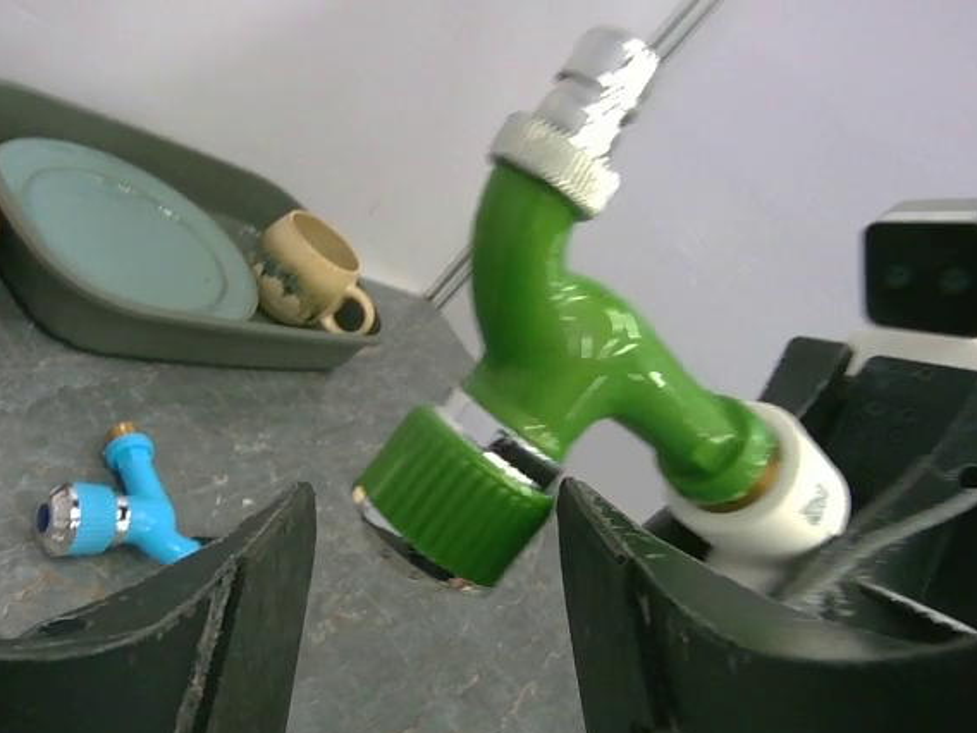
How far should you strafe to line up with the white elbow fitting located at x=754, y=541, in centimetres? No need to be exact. The side offset from the fingertips to the white elbow fitting located at x=754, y=541 works out to 8cm right.
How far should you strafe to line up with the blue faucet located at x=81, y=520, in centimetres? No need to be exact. The side offset from the fingertips to the blue faucet located at x=81, y=520 works out to 18cm left.
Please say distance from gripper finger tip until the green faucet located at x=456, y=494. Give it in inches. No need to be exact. The Euclidean distance from the gripper fingertips to the green faucet located at x=456, y=494 is 1in.
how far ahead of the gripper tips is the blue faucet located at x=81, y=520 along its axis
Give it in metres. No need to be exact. Along the tool axis, the blue faucet located at x=81, y=520 sits beyond the tool tip by 0.10m.
